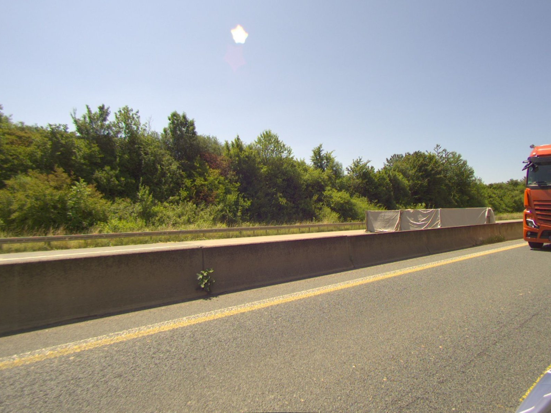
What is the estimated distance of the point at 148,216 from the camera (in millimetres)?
28088

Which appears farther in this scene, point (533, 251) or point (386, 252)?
point (533, 251)

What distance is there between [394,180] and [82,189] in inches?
1835

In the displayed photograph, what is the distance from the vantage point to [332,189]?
43083mm

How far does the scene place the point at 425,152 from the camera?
6422 cm

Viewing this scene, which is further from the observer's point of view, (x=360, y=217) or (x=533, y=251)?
(x=360, y=217)

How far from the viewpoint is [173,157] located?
34843 millimetres

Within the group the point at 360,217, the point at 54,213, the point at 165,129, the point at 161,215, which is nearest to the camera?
the point at 54,213

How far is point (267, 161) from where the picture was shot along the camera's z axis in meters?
41.3

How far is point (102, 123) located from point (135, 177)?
17.4ft

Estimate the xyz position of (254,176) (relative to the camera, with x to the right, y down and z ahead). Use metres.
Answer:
(-2.27, -3.26, 37.80)

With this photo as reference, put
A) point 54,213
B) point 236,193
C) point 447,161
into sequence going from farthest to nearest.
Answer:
point 447,161
point 236,193
point 54,213

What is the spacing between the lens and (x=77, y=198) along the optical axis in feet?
79.2

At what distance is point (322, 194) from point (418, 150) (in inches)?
1236

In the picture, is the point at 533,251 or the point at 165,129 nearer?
the point at 533,251

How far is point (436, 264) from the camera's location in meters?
8.65

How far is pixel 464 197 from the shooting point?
6754 cm

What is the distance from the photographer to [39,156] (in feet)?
85.7

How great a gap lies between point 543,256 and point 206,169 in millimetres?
29145

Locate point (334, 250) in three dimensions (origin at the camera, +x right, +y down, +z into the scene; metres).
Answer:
(1.42, 1.01, 8.14)

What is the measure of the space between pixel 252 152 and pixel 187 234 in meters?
19.2

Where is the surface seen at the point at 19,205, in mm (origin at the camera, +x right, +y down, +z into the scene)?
(-15999, -69, 21765)

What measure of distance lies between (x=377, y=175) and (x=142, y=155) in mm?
33247
